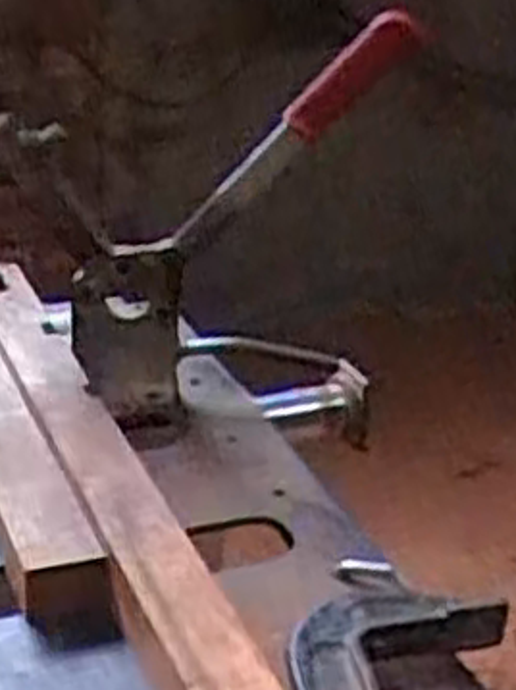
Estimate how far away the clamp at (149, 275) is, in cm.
82.3
